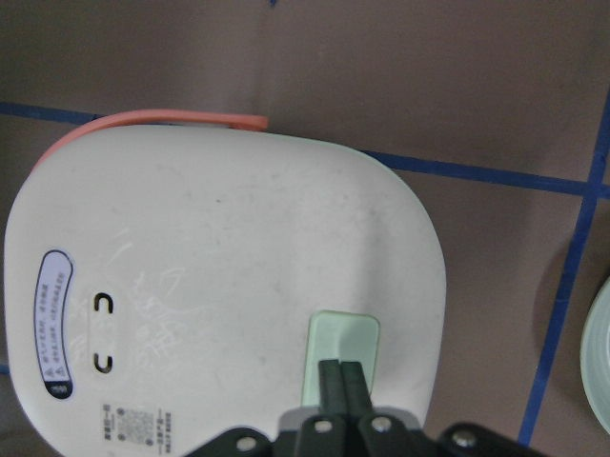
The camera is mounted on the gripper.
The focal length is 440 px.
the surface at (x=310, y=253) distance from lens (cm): 15.9
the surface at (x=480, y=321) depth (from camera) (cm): 34.0
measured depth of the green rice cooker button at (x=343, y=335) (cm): 16.2
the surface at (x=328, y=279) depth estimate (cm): 16.0
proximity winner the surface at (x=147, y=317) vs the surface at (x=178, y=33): surface at (x=147, y=317)
